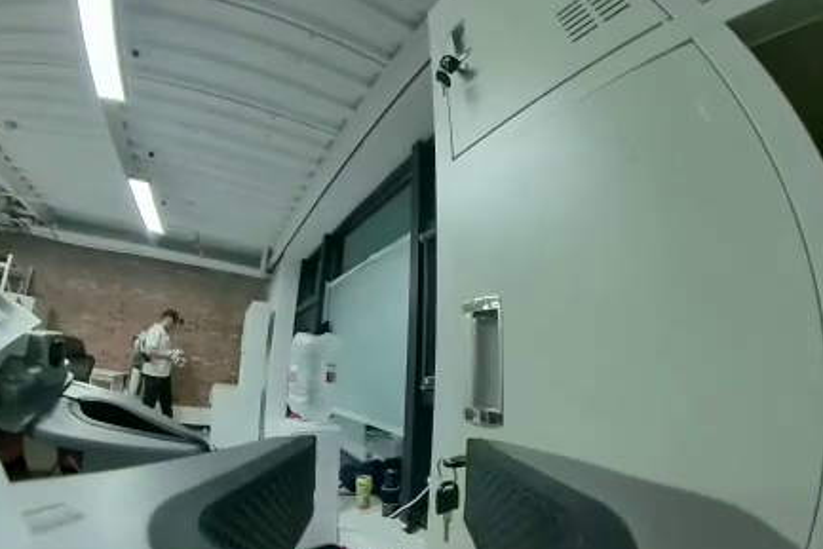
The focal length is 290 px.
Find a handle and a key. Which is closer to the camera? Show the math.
Handle: at (485, 386), depth ≈ 22.5 cm
Key: at (447, 494), depth ≈ 19.9 cm
Compare the depths: 19.9 < 22.5
Closer to the camera: key
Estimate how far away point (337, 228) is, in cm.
302.4
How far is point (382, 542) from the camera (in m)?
1.101
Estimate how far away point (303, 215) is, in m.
2.919
